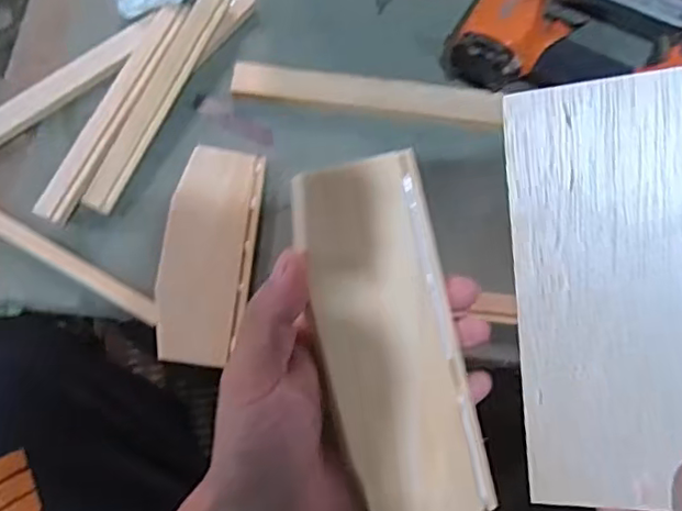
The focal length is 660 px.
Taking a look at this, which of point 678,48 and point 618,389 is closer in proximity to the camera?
point 618,389

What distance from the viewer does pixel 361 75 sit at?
625mm

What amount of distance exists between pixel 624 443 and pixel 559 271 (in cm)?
8.3

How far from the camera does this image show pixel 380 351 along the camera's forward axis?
0.980ft

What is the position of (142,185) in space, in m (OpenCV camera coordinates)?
(-0.169, -0.059, 0.560)

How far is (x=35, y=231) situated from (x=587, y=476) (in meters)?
0.44

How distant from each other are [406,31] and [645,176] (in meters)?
0.40

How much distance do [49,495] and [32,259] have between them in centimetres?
20.7

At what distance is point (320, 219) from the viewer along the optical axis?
0.29 meters

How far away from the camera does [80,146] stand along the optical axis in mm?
549

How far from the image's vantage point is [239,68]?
0.60 m

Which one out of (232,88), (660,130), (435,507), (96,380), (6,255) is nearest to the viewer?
(660,130)

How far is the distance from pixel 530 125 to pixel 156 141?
0.37m

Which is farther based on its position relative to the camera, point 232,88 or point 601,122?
point 232,88

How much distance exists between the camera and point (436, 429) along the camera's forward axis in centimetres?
31.3

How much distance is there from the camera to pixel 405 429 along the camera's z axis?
30.3 centimetres

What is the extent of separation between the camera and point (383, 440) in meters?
0.30

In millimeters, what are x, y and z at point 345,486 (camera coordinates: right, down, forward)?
(2, 107, 303)

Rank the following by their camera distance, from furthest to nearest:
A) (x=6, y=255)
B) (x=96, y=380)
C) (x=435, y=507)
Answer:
(x=6, y=255), (x=96, y=380), (x=435, y=507)

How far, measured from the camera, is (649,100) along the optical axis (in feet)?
0.92

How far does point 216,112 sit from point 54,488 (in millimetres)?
333

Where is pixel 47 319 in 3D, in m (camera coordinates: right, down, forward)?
(-0.211, 0.046, 0.471)

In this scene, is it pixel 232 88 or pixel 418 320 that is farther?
pixel 232 88
